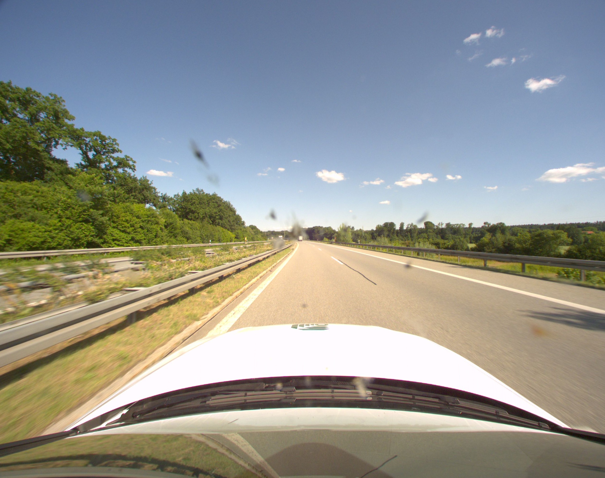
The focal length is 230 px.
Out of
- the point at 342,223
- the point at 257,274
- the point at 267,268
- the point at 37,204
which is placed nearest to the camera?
the point at 257,274

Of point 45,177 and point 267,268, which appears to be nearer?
point 267,268

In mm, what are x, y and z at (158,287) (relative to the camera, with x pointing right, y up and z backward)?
(-2499, -829, -3804)

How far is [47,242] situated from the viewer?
15615 mm

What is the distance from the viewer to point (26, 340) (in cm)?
207

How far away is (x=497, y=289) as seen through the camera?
6.35 metres

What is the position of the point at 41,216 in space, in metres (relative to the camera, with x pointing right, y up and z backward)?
(-18.24, 1.47, -15.57)

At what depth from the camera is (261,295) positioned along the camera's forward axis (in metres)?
6.24

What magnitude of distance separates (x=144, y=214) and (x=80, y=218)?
7.29m

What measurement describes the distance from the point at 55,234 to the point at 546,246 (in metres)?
93.2

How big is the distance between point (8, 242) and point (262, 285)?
17.0 m

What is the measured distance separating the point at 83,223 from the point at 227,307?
20.8 m

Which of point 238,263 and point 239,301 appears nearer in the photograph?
point 239,301

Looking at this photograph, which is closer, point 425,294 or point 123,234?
point 425,294

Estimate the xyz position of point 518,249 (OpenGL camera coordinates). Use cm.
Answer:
(6349, -353, -6798)

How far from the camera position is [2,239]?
13064 mm

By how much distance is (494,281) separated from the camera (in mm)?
7517

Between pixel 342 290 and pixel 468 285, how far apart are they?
393cm

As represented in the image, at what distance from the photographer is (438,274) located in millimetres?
9164

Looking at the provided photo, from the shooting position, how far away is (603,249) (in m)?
52.3

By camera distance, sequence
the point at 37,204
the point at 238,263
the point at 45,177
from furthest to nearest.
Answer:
the point at 45,177, the point at 37,204, the point at 238,263

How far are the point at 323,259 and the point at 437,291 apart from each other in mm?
10987

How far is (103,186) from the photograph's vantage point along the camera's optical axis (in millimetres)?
18484
